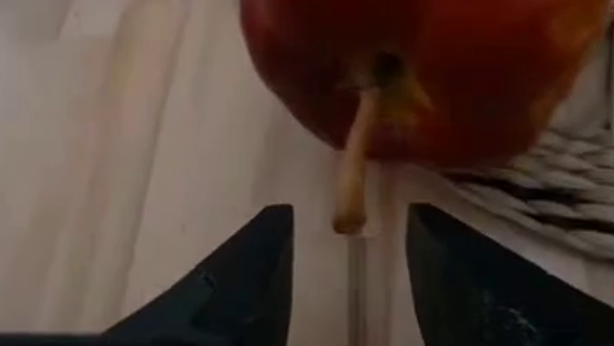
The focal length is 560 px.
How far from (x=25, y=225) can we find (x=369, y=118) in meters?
0.12

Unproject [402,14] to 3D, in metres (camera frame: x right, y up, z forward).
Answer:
(0.015, 0.026, 0.089)

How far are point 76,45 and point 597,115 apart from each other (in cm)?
16.4

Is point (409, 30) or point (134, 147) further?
point (134, 147)

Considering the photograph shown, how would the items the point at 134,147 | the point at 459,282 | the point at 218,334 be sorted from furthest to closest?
1. the point at 134,147
2. the point at 459,282
3. the point at 218,334

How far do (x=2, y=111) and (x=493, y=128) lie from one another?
0.529 feet

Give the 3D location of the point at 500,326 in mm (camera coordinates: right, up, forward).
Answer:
(24, -19, 69)

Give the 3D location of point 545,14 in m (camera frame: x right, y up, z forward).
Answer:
(0.036, 0.024, 0.084)

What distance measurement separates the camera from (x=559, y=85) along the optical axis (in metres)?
0.10

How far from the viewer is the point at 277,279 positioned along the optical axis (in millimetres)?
80

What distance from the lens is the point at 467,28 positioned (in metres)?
0.09

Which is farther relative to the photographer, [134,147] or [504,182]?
[134,147]

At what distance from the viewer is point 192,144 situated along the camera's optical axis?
164 millimetres

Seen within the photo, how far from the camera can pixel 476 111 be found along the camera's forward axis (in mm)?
99

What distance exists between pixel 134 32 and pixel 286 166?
0.08 meters

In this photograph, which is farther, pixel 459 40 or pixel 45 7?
pixel 45 7

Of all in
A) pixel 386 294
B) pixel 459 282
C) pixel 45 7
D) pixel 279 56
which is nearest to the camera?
pixel 459 282

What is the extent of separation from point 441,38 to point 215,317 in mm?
54

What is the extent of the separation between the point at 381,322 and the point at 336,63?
64 mm

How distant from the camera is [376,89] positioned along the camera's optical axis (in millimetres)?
103

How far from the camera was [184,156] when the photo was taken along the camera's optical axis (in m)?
0.16

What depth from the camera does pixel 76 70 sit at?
0.613 ft

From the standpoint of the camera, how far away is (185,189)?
6.25 inches
